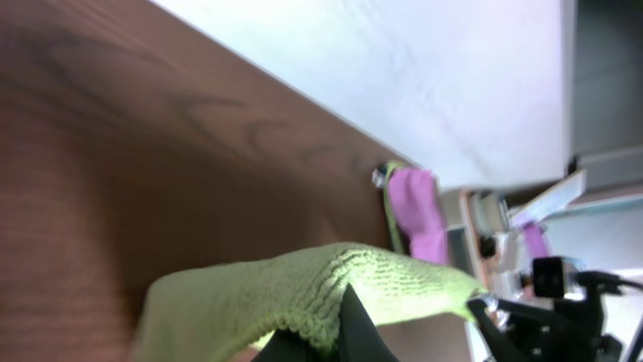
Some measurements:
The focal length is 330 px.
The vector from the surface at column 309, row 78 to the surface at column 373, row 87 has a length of 4.8 in.
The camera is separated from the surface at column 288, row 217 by 16.5 in.
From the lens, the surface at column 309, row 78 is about 20.2 in away.
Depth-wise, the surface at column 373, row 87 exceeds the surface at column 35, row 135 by 13.7 in.
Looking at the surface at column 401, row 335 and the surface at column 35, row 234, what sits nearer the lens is the surface at column 35, row 234.
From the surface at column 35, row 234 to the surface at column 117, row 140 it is 3.6 in.
